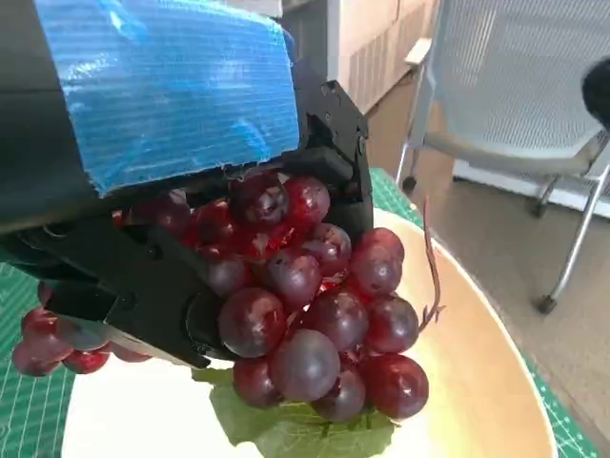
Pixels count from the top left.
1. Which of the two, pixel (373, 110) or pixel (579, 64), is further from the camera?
pixel (373, 110)
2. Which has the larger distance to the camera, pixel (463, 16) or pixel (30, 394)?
pixel (463, 16)
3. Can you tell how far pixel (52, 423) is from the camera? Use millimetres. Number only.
237
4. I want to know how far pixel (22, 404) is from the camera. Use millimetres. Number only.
248
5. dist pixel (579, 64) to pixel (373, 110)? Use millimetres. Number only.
1242
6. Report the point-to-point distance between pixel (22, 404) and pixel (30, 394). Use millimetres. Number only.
7
